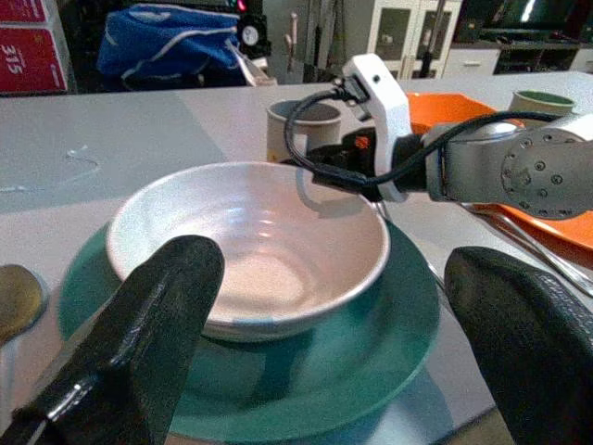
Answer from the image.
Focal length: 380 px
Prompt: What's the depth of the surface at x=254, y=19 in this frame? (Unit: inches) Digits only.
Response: 38

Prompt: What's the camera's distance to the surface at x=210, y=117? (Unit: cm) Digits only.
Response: 59

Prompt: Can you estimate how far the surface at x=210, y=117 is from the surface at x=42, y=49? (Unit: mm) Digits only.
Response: 325

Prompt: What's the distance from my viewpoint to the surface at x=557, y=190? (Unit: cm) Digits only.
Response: 22

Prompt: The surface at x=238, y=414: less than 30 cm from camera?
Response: yes

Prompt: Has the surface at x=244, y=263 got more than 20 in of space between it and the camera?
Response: no

